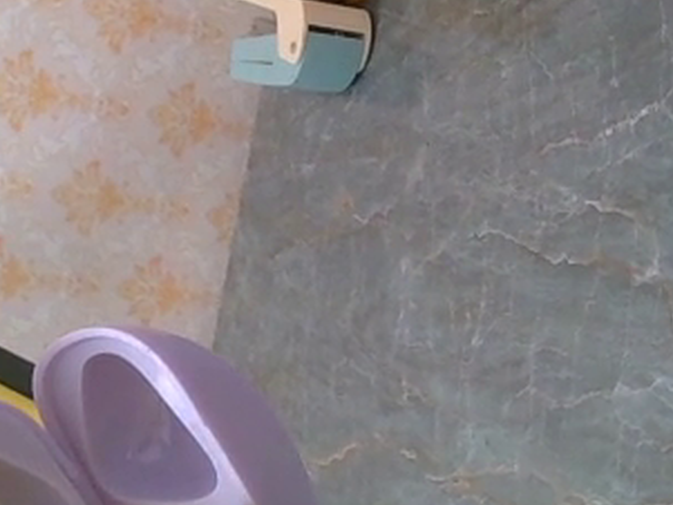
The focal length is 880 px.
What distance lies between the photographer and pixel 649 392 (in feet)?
0.887

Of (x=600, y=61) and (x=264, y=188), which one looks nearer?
(x=600, y=61)

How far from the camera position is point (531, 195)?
33.4cm

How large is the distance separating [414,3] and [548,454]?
23.5cm

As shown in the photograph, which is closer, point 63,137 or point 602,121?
point 602,121

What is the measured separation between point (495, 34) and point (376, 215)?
0.377 ft

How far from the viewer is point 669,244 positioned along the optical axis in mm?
271

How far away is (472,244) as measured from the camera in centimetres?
36.6

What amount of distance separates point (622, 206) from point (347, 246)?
7.86 inches

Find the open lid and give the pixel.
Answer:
[168, 427]

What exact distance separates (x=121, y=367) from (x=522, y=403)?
0.806 ft

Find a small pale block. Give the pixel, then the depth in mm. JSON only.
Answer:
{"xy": [302, 48], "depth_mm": 455}

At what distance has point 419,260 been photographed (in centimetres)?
40.2

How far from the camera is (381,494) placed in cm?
41.0

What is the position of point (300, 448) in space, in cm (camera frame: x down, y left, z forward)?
(11.0, 2.1, 49.4)

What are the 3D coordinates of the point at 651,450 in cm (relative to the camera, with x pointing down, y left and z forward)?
(6.0, -9.5, 26.7)

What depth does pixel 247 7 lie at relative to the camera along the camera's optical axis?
0.684 metres

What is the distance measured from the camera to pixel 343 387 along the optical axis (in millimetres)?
456

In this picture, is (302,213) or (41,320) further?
(41,320)
